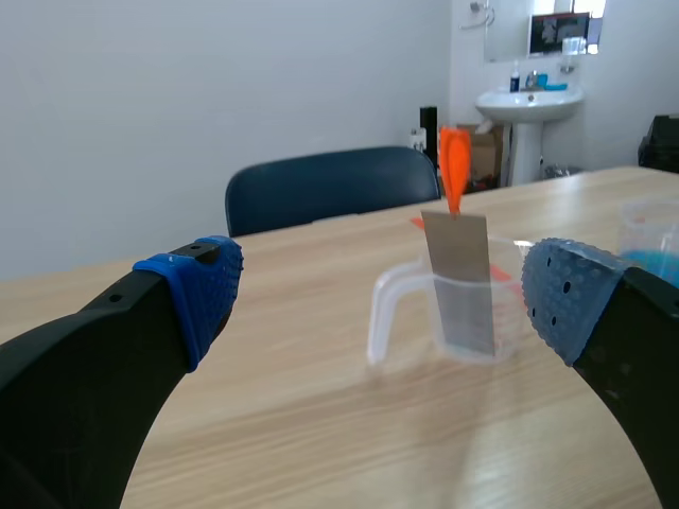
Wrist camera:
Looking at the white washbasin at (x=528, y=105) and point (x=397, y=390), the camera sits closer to point (x=397, y=390).
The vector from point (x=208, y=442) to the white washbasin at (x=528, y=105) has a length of 228 cm.
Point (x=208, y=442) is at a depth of 30 cm.
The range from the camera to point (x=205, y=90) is 121 cm.
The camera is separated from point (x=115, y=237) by 116 cm.
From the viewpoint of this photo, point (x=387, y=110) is 195 cm away.
